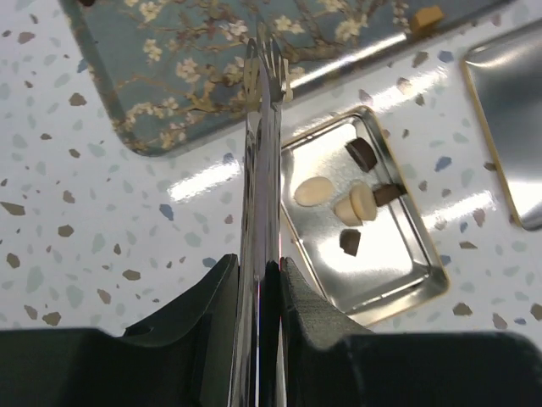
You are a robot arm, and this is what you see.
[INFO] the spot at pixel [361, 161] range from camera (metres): 0.33
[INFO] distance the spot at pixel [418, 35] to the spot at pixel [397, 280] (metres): 0.25
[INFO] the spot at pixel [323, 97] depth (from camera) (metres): 0.34
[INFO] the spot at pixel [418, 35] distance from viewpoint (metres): 0.32
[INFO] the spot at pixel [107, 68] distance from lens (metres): 0.35
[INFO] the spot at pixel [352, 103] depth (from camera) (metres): 0.34
